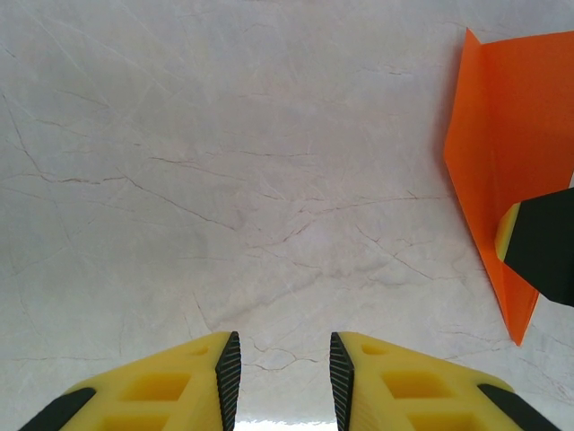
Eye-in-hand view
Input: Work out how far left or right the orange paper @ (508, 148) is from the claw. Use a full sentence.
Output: In the left-right direction, the orange paper @ (508, 148) is displaced from the claw by 5.9 inches to the right.
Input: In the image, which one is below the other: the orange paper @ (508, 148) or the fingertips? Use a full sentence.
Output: The fingertips appear below the orange paper @ (508, 148) in the image.
